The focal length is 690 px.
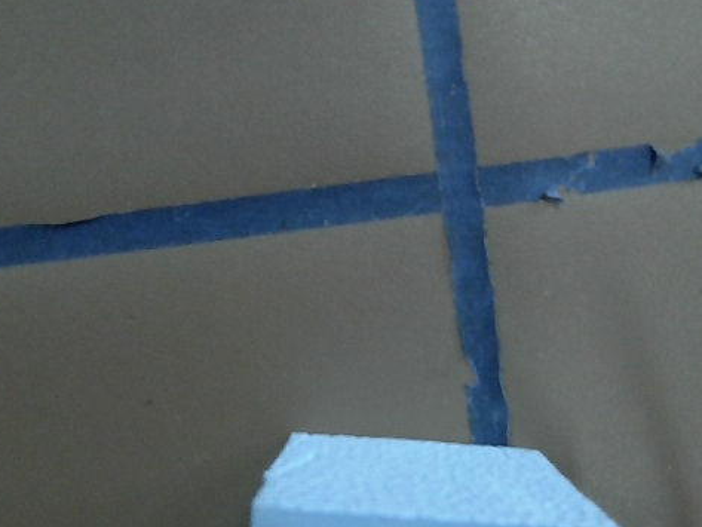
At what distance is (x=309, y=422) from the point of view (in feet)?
0.541

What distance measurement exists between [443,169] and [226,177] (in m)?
0.052

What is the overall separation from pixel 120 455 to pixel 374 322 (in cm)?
6.9

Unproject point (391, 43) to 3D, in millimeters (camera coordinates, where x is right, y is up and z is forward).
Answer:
(10, 53, 167)

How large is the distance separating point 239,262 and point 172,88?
0.148 feet

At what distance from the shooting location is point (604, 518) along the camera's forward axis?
0.119 m

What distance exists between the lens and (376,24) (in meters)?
0.168

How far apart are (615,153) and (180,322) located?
11.3cm

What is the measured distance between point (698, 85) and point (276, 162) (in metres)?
0.103

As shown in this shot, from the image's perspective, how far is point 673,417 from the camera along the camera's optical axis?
0.163 m

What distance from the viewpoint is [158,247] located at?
167 millimetres

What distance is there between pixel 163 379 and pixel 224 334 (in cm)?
1.8

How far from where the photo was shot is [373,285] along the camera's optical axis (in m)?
0.166

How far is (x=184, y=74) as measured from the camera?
0.168 meters

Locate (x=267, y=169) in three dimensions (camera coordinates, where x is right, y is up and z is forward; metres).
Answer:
(-0.020, 0.023, 0.167)

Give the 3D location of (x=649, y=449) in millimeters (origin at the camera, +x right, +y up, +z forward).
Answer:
(72, -45, 163)

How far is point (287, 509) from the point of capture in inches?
4.22

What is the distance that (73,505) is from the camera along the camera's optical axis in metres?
0.166
